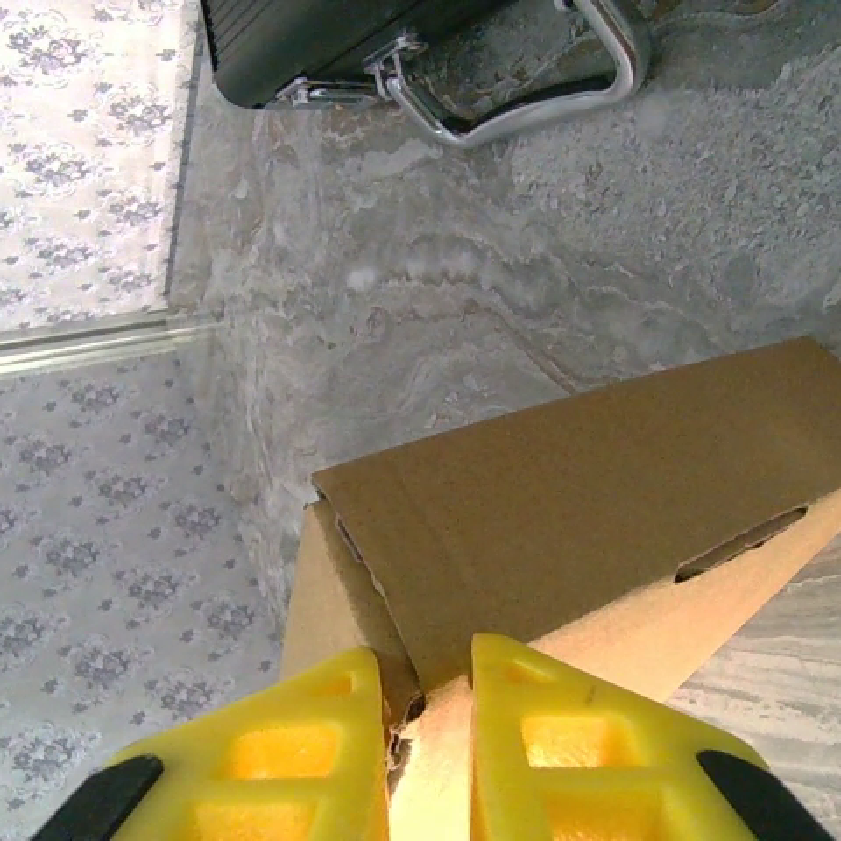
(1) Are my finger tips less than 15 centimetres off from the black case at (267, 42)? (yes/no)
Solution: No.
(2) Straight-line distance, gripper fingertips to the box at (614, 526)? Reply in plain English.
Solution: The distance from the fingertips to the box is 4.0 centimetres.
